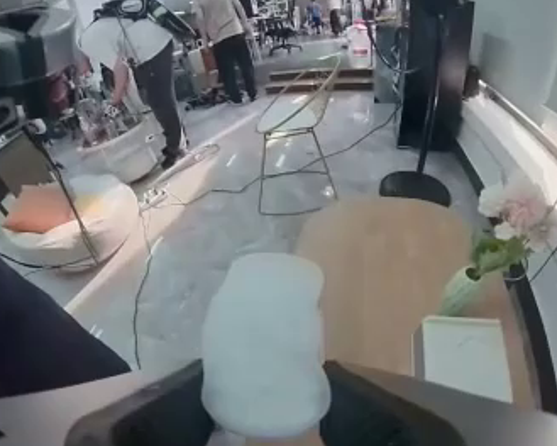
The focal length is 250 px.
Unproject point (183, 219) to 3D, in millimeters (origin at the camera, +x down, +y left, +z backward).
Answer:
(-25, 614, -1591)

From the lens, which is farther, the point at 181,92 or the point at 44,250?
the point at 181,92

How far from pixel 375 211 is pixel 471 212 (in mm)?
1045

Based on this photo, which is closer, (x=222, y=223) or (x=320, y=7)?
(x=222, y=223)

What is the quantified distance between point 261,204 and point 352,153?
2.830 feet

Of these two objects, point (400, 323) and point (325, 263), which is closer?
point (400, 323)

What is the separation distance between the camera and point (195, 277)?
123.8 cm

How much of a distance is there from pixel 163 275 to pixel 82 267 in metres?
0.572

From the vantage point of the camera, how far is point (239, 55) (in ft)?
9.306

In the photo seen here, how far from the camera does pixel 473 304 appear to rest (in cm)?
43.3

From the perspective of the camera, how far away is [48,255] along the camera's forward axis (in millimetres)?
1135

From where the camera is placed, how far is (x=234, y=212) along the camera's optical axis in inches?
61.51

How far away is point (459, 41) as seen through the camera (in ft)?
4.053

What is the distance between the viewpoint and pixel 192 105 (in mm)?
3597

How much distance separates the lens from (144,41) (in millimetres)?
1480

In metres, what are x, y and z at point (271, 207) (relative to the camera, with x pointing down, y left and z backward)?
(-0.093, 0.041, -1.546)

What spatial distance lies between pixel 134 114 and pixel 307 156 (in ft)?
4.919

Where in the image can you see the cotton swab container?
(264, 333)
